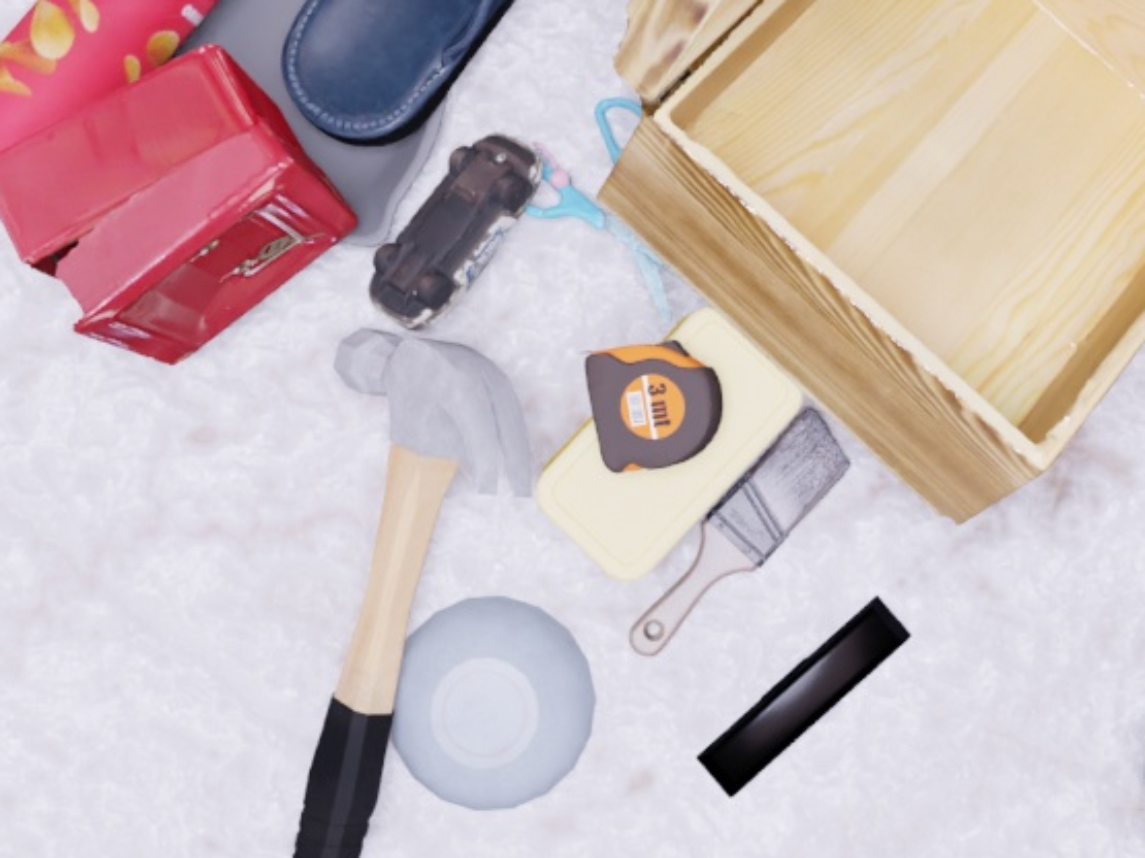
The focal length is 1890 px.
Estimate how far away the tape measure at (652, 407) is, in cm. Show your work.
Endpoints: (590, 403), (721, 403)
Physical size ≈ 6.0 cm
Size in the image = 721 − 590 = 131 px
Depth = focal length × physical size / size in the image = 1890 × 6.0 / 131 = 86.6 cm
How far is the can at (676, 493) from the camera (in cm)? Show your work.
Endpoints: (568, 537), (758, 348)
Physical size ≈ 13.1 cm
Size in the image = √((758 − 568)² + (537 − 348)²) = 268 px
Depth = focal length × physical size / size in the image = 1890 × 13.1 / 268 = 92.4 cm
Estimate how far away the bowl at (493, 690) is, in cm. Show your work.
Endpoints: (493, 596), (493, 810)
Physical size ≈ 10.6 cm
Size in the image = 810 − 596 = 214 px
Depth = focal length × physical size / size in the image = 1890 × 10.6 / 214 = 93.6 cm
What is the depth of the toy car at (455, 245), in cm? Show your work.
Endpoints: (521, 141), (387, 315)
Physical size ≈ 11.3 cm
Size in the image = √((521 − 387)² + (315 − 141)²) = 220 px
Depth = focal length × physical size / size in the image = 1890 × 11.3 / 220 = 97.1 cm
